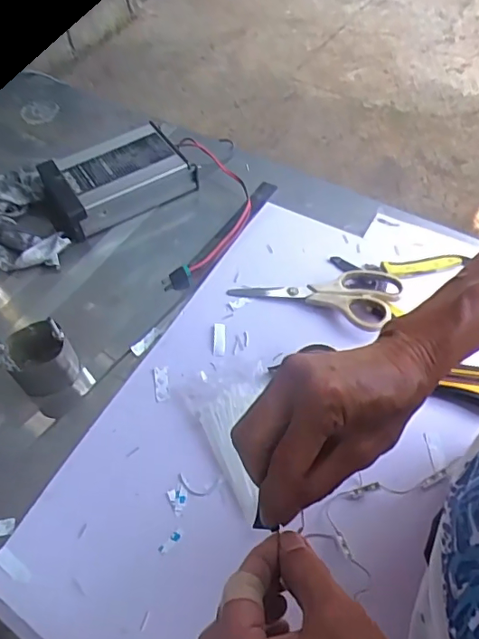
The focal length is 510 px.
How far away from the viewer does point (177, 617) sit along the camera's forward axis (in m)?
0.404

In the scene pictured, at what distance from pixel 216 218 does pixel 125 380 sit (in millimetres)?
257

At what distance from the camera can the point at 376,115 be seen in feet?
7.347

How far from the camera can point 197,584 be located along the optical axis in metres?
0.419

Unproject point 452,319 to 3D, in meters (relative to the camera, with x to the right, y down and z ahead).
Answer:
(0.134, 0.000, 0.321)

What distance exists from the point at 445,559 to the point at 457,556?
13 millimetres

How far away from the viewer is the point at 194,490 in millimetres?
461

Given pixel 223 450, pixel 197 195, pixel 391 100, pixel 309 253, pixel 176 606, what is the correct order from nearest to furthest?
pixel 176 606, pixel 223 450, pixel 309 253, pixel 197 195, pixel 391 100

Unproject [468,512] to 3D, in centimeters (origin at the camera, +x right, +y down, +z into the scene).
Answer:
(12.8, 10.8, 28.6)

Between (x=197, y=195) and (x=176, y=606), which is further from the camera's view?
(x=197, y=195)

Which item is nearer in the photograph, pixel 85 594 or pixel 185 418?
pixel 85 594

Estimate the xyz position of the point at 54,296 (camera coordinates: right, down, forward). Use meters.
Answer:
(-0.232, -0.029, 0.640)

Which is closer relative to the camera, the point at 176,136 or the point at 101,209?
the point at 101,209

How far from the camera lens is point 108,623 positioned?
0.401 metres

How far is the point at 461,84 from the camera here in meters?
2.207

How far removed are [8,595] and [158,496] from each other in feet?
0.454

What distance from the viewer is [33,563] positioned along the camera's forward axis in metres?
0.427

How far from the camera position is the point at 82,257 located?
0.654 metres

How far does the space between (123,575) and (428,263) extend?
450mm

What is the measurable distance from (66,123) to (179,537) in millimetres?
689

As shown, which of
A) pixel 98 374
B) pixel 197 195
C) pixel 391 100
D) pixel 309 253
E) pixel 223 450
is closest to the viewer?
pixel 223 450

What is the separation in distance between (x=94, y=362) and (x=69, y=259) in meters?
0.159

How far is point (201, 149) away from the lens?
2.349 ft
